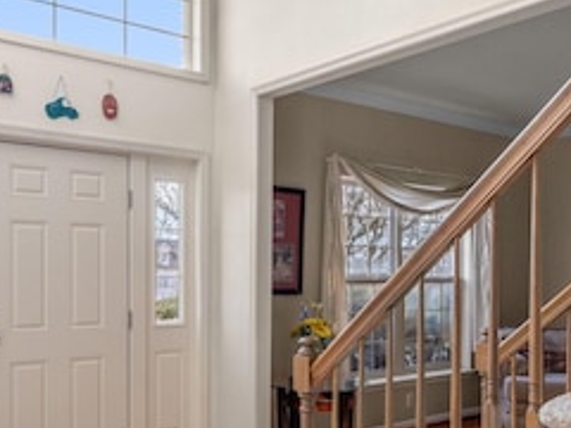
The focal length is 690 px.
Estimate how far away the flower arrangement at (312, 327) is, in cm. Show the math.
Endpoints: (319, 304), (300, 345)
Actual size ≈ 27.3 cm
Size in pixels = √((319 − 300)² + (345 − 304)²) = 45 px
Distance = focal length × actual size ÷ size in pixels = 690 × 27.3 ÷ 45 = 418.6 cm
